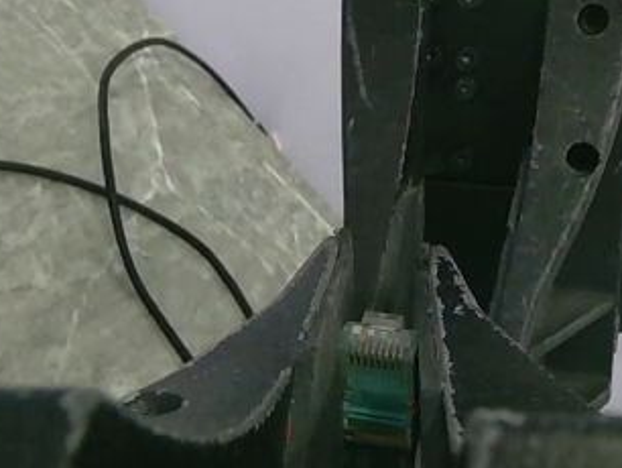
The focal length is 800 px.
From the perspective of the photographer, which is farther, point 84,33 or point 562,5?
point 84,33

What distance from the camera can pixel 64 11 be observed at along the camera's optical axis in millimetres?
738

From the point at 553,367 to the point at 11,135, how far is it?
49.4cm

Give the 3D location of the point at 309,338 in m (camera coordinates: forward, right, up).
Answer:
(0.098, 0.000, -0.012)

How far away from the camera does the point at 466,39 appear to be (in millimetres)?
192

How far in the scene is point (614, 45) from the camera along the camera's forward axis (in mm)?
169

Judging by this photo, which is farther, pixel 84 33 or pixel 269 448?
pixel 84 33

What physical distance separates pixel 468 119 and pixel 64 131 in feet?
1.610

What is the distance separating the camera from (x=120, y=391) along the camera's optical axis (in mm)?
509

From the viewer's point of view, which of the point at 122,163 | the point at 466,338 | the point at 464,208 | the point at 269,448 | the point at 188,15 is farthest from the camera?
the point at 188,15

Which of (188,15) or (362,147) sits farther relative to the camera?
(188,15)

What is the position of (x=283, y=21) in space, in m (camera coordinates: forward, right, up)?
(0.815, -0.028, 0.219)

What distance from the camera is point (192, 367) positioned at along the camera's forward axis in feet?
0.302

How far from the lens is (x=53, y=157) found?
0.605m

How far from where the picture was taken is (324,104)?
822mm

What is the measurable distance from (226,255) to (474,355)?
57.5cm

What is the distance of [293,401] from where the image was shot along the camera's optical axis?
0.080m

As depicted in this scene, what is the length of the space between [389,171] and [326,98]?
2.148 feet

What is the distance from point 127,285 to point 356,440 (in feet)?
1.517

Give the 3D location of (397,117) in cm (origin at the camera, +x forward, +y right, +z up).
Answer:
(18.1, 2.0, 2.7)

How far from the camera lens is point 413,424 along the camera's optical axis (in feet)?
0.397

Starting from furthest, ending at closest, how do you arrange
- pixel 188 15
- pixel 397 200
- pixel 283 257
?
pixel 188 15 > pixel 283 257 > pixel 397 200

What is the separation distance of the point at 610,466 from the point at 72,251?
0.552 meters
